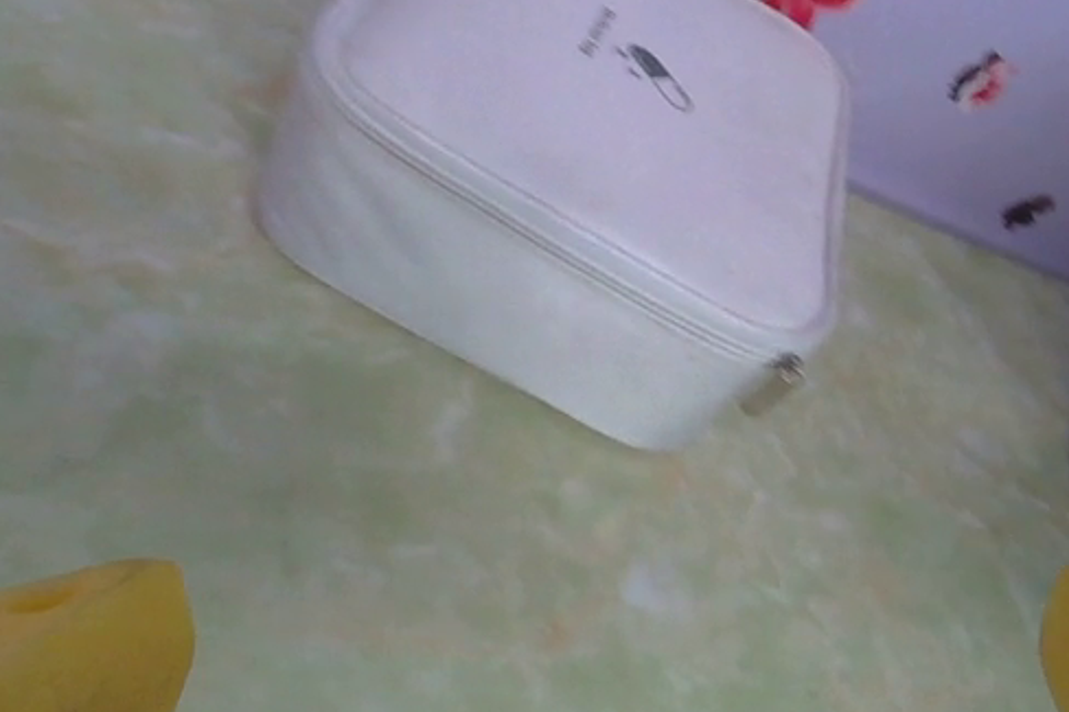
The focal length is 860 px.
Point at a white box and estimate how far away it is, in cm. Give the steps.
Position in the image: (553, 152)
Endpoints: (326, 10), (836, 302)
Size in the image = √((836 - 326)² + (302 - 10)²) = 588 px
Real size ≈ 22.4 cm
Depth = focal length · real size / size in the image = 860 · 22.4 / 588 = 32.8 cm
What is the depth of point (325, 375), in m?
0.325
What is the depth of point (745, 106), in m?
0.413
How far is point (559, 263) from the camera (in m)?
0.308
